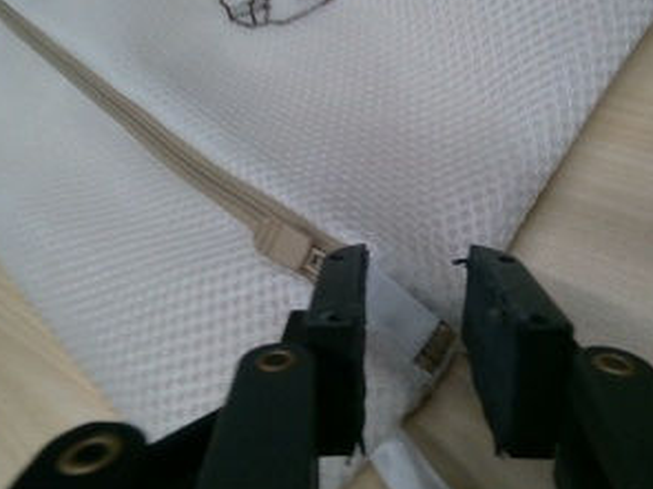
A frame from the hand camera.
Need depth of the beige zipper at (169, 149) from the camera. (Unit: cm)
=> 18.0
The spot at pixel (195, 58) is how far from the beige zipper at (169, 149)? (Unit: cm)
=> 4.7
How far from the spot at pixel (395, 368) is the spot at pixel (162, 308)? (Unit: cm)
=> 7.1
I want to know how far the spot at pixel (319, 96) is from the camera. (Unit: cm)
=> 16.9
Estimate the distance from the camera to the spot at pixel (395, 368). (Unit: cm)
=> 9.8
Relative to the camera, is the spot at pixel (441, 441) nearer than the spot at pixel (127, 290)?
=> yep
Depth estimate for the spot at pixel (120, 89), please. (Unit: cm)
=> 20.6
